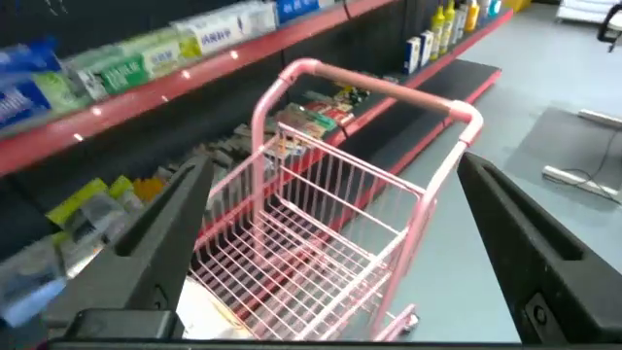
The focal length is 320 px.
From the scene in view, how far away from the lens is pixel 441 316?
1.147 m

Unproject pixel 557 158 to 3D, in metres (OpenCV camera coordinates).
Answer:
(1.315, -0.084, 1.667)

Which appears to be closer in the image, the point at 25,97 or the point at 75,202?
the point at 25,97

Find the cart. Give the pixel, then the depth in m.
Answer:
(379,87), 0.626 m

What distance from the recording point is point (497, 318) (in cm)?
112.9

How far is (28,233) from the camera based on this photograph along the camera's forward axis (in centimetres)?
80.3

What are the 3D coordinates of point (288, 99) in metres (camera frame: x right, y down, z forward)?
(-0.076, -0.296, 1.261)

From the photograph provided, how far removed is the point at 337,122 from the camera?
1.128m

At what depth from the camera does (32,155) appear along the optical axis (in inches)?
20.59

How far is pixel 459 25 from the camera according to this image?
1547 mm

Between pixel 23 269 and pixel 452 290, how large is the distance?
131.8 cm

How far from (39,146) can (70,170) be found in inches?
13.29

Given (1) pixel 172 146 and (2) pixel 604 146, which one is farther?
(2) pixel 604 146

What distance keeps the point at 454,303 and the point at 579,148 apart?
1237mm

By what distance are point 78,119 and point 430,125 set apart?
1.592 meters

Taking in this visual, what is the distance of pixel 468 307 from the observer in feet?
3.812

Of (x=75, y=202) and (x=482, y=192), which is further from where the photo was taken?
(x=75, y=202)

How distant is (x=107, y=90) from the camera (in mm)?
575
